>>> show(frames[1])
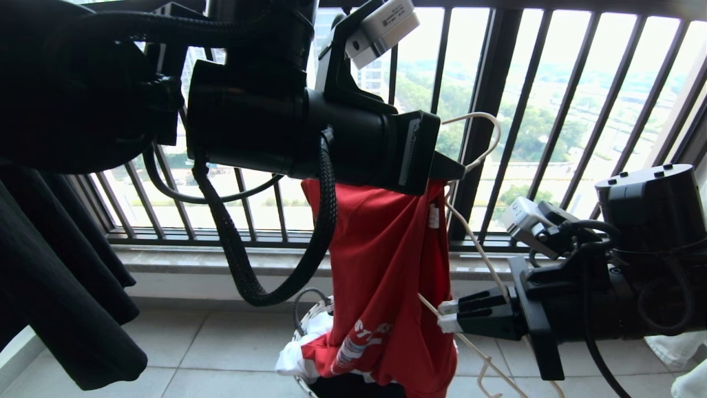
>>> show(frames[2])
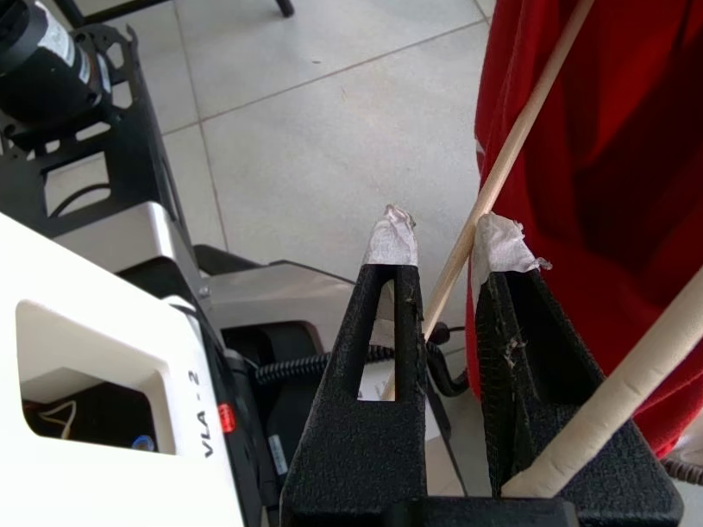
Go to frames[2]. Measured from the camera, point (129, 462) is 28.8 cm away.
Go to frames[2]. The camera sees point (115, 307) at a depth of 33.5 cm.
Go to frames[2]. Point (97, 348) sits 32.3 cm from the camera.
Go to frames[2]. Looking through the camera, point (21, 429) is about 22.7 cm away.
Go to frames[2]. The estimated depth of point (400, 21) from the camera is 114.7 cm.
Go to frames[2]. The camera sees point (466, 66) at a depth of 106.7 cm.
